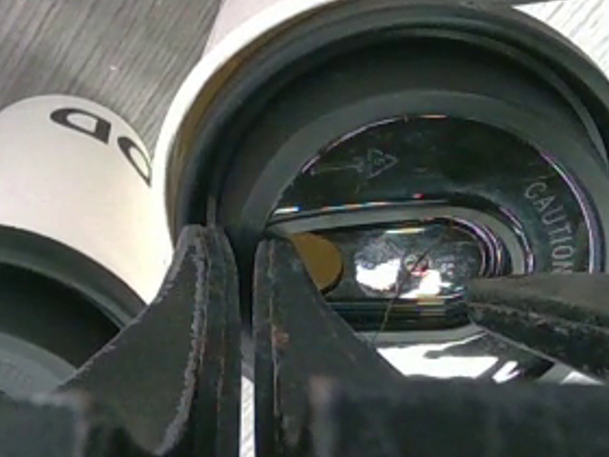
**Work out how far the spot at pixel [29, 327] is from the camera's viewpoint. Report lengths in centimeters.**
16.5

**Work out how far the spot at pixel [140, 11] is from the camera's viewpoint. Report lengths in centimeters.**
25.3

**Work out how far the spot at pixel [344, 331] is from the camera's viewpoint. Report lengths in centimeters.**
10.0

